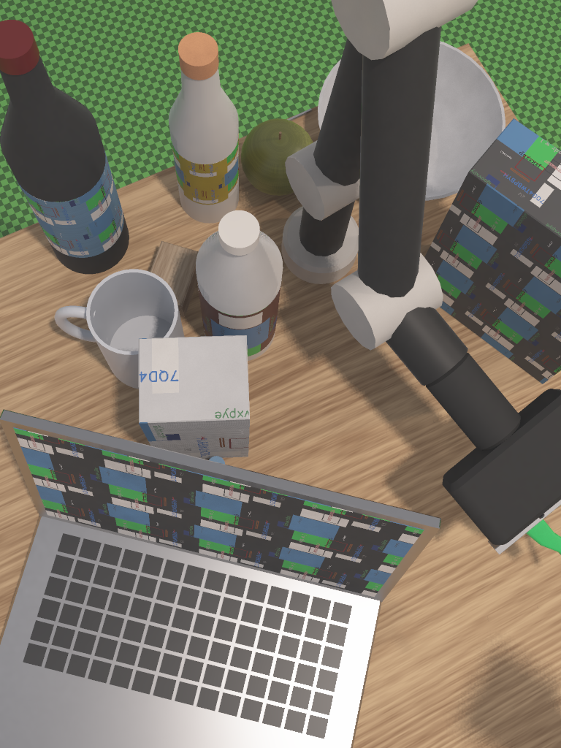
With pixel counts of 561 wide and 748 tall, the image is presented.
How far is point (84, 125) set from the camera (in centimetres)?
63.4

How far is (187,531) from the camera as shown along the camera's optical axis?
688 millimetres

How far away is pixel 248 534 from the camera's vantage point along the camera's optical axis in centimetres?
66.1

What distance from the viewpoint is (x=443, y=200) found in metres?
0.858

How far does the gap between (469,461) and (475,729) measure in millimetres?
254

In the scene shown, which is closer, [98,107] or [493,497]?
[493,497]

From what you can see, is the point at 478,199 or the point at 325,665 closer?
the point at 478,199

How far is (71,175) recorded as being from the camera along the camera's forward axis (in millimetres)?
644

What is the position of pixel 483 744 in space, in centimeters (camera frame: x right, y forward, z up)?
(17.5, 71.6, -31.9)

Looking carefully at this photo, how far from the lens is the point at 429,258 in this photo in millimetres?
760

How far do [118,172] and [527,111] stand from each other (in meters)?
0.783

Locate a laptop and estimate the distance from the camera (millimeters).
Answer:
(190, 600), 726 millimeters

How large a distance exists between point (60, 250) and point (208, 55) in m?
0.247

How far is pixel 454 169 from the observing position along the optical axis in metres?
0.853

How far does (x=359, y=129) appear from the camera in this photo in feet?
1.879

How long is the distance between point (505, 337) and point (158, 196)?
370mm

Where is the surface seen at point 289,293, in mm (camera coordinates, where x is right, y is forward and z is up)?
(9, 822, 80)

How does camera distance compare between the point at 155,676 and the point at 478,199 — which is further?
the point at 155,676

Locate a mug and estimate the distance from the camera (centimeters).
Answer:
(125, 318), 79.4 centimeters
